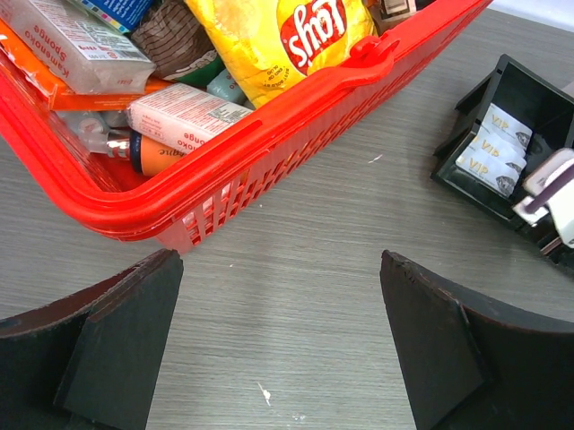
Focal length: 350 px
(1) Need to know the nearer one: the white pack at pixel [72, 40] or the yellow crisp bag at pixel [309, 31].
Solution: the white pack
(2) Which is closer: the surface at [20, 166], the surface at [16, 97]?
Solution: the surface at [16, 97]
(3) How far is the surface at [20, 140] from where the picture was taken?
Solution: 0.117 meters
(4) What's the camera's distance to the surface at [308, 217]?
Solution: 0.391 meters
(5) what is distance of the surface at [409, 389] to the camera
Solution: 0.116 meters
